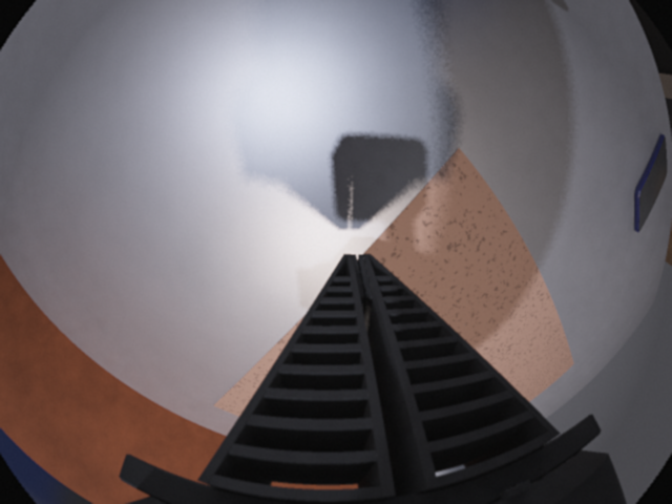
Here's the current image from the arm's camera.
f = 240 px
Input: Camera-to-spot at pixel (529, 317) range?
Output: Roughly 6.5 inches.
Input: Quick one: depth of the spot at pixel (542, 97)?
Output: Roughly 3.4 inches.
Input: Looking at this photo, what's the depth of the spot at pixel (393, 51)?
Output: Roughly 3.2 inches.
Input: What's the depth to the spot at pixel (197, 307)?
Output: Roughly 5.6 inches.
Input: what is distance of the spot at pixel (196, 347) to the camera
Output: Roughly 6.3 inches.
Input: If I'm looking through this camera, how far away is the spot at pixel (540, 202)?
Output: Roughly 4.6 inches.
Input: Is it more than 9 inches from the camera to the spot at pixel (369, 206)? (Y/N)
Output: N.
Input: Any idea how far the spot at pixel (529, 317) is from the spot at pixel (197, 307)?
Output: Roughly 10.6 inches.
